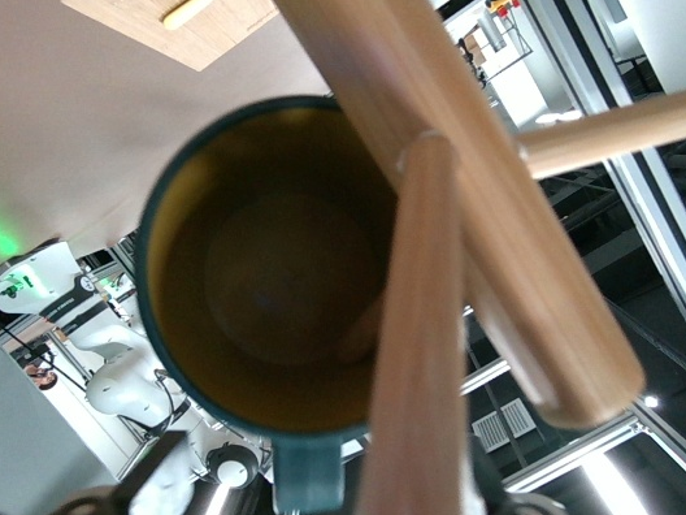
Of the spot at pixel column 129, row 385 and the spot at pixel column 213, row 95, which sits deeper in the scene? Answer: the spot at pixel column 129, row 385
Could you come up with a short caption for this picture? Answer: Mug beside a wooden rack
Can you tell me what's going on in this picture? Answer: A close-up, tilted view shows a dark teal mug with a yellowish-brown inside next to thick wooden rods, with a white robot arm and metal framing in the background.
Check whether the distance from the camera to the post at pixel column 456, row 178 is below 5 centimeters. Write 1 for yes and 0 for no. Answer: 0
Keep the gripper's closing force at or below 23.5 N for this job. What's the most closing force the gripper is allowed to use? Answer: 23.5 N
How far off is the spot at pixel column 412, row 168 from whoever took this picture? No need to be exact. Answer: 9 centimeters
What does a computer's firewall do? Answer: Filters network traffic
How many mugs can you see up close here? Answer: Just one
